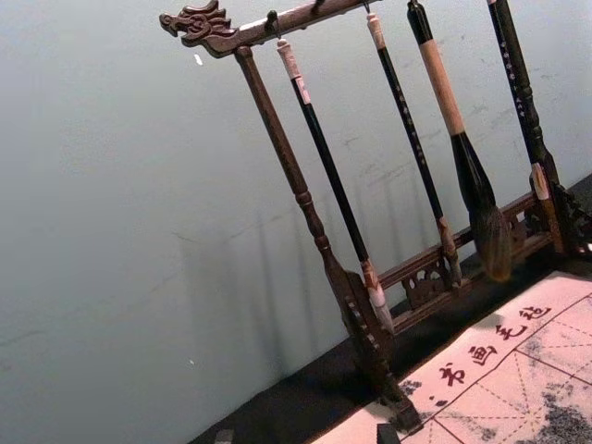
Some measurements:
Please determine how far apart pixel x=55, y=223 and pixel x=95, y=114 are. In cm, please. 10.3 cm
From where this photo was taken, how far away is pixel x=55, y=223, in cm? 32.0 cm
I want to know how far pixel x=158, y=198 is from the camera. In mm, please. 344 mm
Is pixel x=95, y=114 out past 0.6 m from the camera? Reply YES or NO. NO
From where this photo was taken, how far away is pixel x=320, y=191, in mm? 395 mm
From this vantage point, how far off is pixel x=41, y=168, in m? 0.311 m
